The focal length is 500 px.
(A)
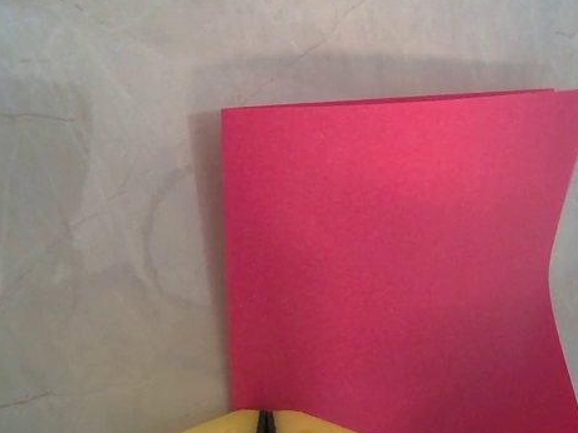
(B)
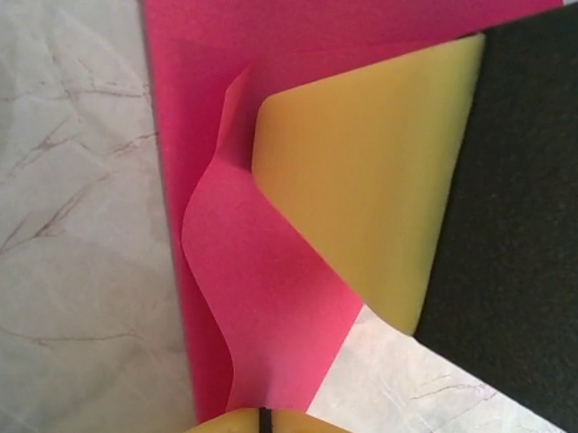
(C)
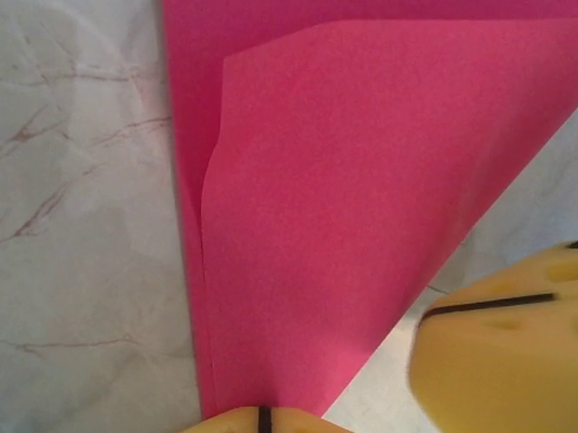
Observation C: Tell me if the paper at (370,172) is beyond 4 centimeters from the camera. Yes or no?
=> yes
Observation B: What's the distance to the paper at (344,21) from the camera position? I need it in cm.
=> 8.5
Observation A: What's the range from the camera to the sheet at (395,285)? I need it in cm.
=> 10.7
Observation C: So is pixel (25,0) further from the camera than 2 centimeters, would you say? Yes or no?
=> yes
